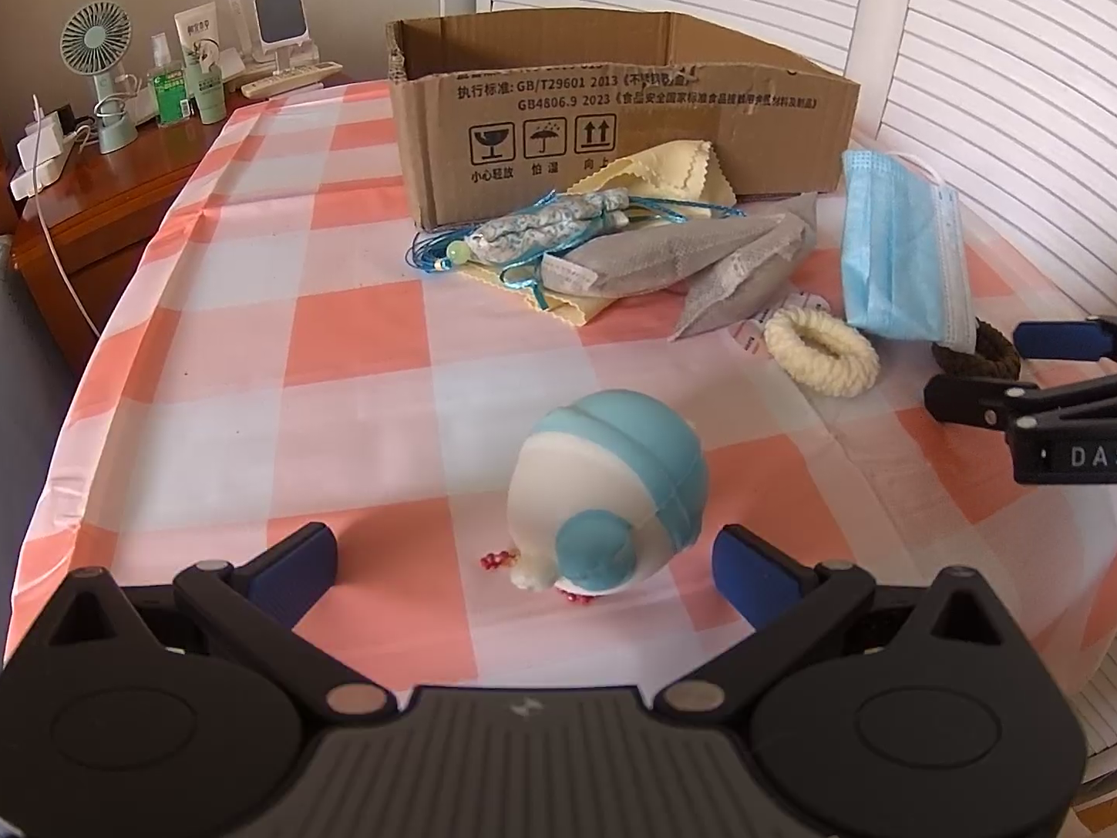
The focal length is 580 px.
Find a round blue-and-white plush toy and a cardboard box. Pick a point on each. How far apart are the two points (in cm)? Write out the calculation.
Round blue-and-white plush toy: pixel (607, 496), depth: about 11.7 cm
Cardboard box: pixel (516, 103), depth: about 22.7 cm
Difference across the image: about 14.8 cm
Depth difference = 22.7 - 11.7 = 11.0 cm
Distance = sqrt(difference across the image^2 + depth difference^2) = sqrt(14.8^2 + 11.0^2) = 18.4 cm
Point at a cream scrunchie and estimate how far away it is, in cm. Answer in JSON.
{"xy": [842, 371], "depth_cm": 18.5}
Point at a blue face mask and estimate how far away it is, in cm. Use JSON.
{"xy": [902, 246], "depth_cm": 19.6}
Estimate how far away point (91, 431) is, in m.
0.173
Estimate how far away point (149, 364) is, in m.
0.197
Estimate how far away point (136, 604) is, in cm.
7.5
